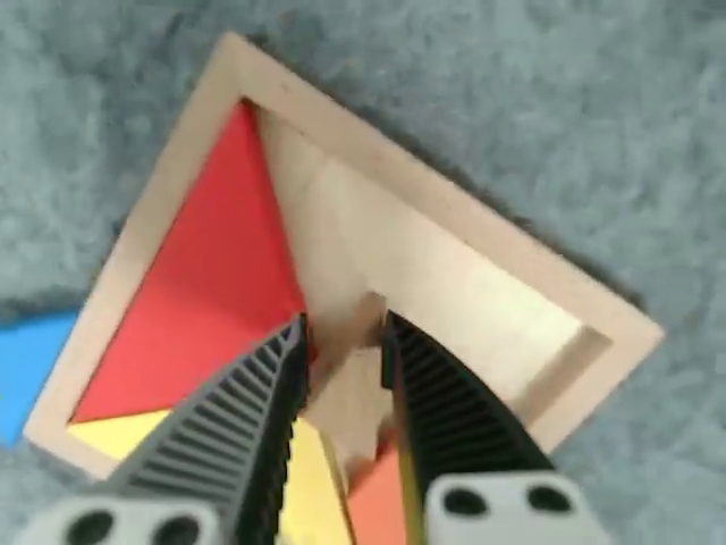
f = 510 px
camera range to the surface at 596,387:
4.9 in
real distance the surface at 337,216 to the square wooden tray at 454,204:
1.0 in
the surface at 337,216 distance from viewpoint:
4.6 in
